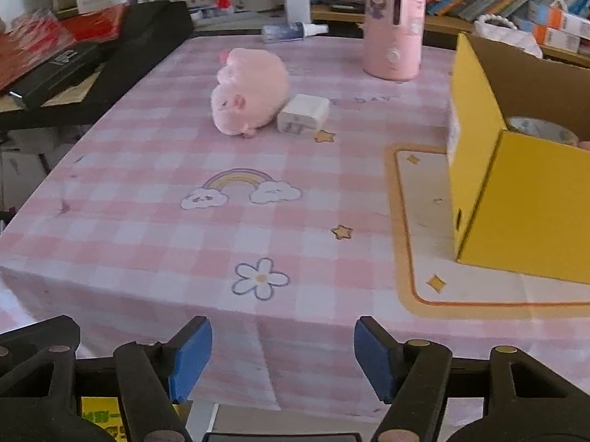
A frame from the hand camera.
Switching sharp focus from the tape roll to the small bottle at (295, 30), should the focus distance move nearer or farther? farther
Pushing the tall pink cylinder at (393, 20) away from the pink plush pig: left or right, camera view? right
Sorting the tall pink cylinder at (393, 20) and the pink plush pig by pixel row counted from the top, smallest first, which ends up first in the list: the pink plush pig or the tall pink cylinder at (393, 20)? the tall pink cylinder
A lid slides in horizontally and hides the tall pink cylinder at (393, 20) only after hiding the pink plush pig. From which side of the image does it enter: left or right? left
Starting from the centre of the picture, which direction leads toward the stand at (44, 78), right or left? left
